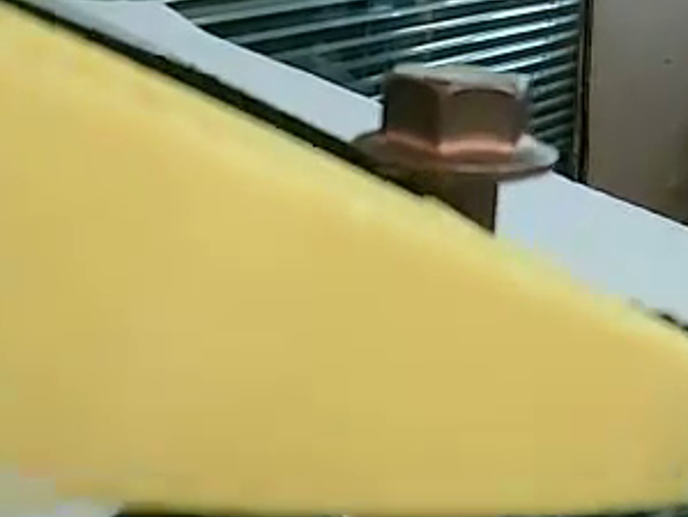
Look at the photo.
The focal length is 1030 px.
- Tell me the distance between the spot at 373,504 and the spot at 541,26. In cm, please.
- About 149.8cm, straight-line.
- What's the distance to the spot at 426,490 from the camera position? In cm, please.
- Estimated at 7.6cm.
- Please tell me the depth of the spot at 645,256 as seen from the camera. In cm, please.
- Estimated at 45.4cm.
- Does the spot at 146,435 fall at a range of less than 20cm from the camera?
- yes
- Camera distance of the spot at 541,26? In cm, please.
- It's about 149.9cm away.
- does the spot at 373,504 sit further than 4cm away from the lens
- yes
